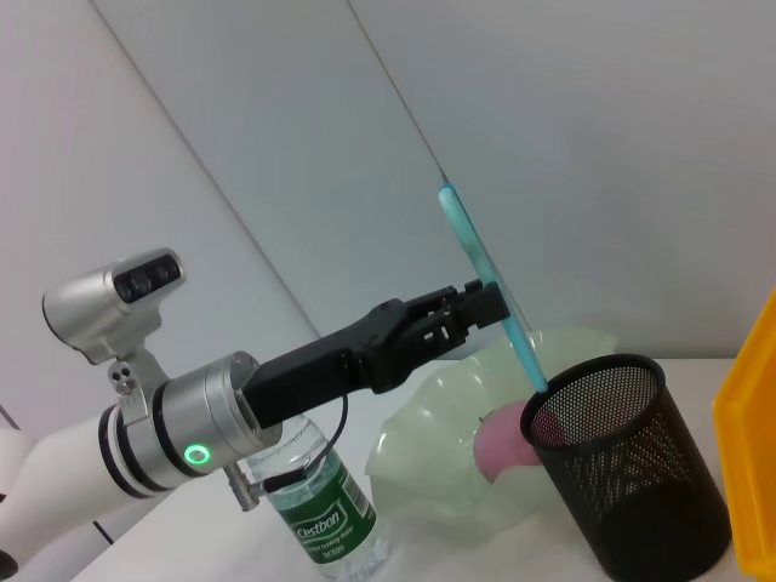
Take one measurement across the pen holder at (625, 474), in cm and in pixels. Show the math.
Real span ≈ 7.5 cm
Edges: (567, 504), (695, 443)
Span in the image = sqrt((695 - 567)^2 + (504 - 443)^2) = 142 px
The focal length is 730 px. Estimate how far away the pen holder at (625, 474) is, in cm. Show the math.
Depth = focal length * real span / span in the image = 730 * 7.5 / 142 = 38.6 cm
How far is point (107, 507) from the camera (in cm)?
45.4
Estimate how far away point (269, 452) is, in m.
0.526
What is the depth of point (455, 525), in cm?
52.8
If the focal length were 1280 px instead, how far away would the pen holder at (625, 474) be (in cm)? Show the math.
Depth = focal length * real span / span in the image = 1280 * 7.5 / 142 = 67.6 cm
